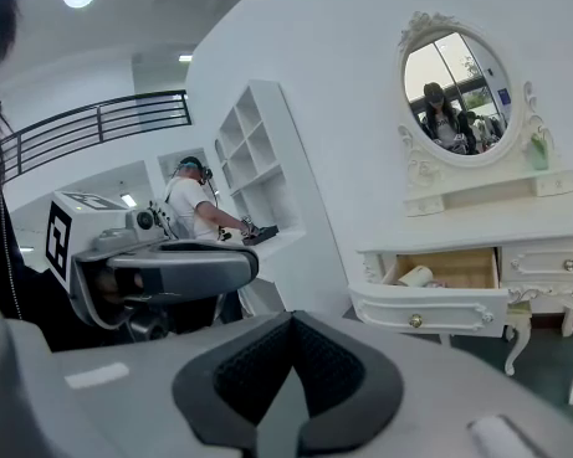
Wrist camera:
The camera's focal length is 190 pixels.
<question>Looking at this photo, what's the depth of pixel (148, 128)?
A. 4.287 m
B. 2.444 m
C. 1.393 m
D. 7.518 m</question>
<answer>B</answer>
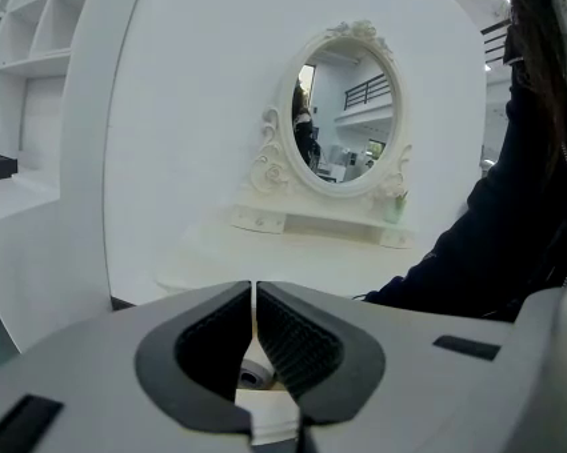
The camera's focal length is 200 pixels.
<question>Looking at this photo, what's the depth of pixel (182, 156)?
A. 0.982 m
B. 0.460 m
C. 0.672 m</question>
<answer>C</answer>
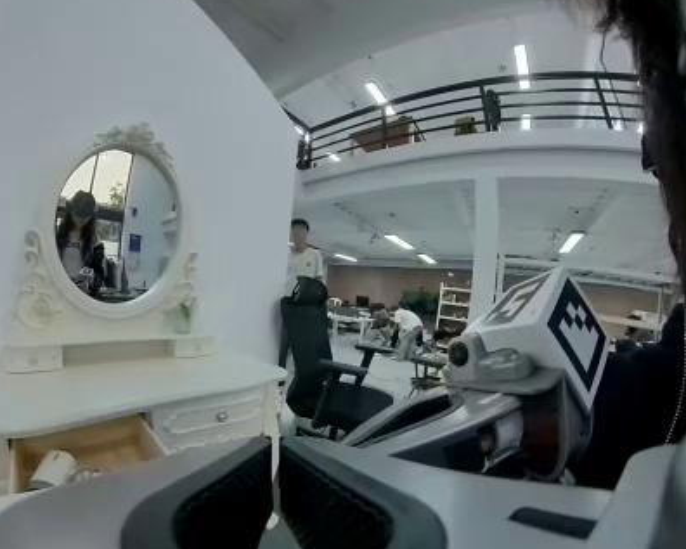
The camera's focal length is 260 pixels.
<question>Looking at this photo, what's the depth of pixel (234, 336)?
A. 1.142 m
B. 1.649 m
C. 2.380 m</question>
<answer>A</answer>
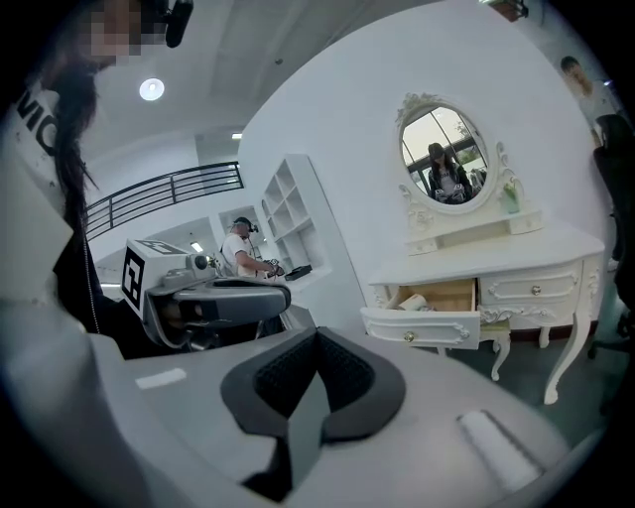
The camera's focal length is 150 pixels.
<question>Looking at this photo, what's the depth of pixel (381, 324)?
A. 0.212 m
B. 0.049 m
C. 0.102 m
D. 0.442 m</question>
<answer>D</answer>
